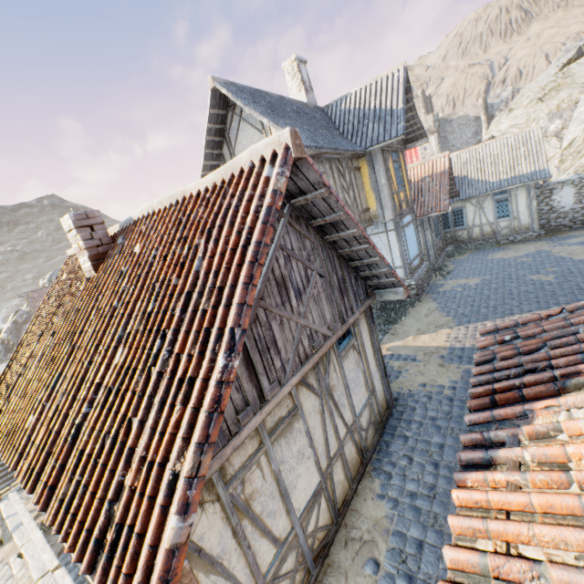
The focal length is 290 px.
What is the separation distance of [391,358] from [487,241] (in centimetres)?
1488

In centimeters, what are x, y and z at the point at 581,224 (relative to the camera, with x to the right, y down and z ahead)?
(1725, -399, 1739)

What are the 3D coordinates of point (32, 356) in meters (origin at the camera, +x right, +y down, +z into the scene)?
(-5.22, 1.29, 5.87)

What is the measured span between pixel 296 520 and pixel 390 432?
331 centimetres

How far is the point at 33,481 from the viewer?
3.44 m

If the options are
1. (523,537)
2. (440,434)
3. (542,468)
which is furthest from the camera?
(440,434)

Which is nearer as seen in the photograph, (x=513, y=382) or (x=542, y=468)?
(x=542, y=468)

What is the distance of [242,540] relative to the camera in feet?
11.0

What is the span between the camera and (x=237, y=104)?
9.08 meters

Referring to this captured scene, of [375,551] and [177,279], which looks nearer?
[177,279]

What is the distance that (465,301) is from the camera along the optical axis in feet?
39.8

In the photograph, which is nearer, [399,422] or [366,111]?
[399,422]

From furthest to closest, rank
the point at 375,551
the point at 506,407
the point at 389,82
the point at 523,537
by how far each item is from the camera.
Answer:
the point at 389,82
the point at 375,551
the point at 506,407
the point at 523,537

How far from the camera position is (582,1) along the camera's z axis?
73688mm

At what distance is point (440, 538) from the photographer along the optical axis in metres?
4.40

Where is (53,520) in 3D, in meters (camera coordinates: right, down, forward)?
(-2.33, 2.23, 2.85)

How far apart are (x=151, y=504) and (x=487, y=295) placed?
13582 mm

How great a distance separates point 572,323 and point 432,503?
387cm

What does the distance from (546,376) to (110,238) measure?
22.6 ft

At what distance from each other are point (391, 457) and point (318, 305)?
3.81 metres

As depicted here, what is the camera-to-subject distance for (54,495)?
3117 millimetres

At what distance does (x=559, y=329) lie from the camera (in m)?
2.93

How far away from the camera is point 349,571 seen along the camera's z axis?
4.34 metres
